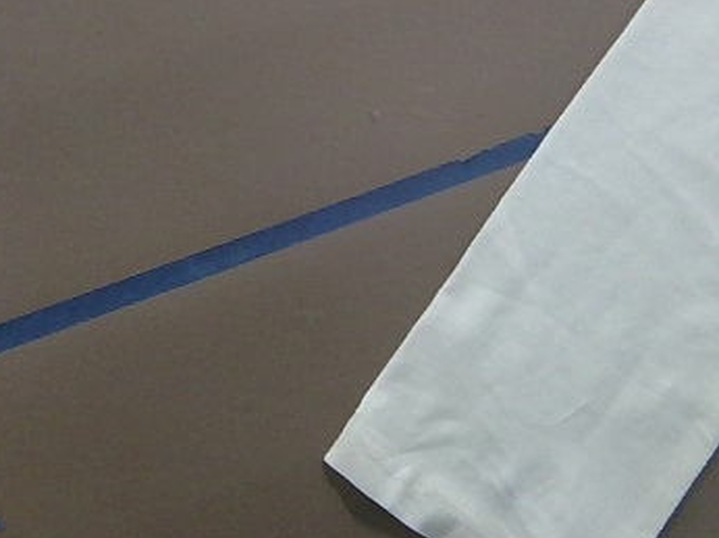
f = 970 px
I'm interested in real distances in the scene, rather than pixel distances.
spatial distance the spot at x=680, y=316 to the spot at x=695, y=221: 0.039m
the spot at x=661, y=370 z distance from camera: 0.381m
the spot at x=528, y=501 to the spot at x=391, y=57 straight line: 0.180m
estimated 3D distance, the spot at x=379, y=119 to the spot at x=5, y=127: 0.143m
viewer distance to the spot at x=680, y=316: 0.384m
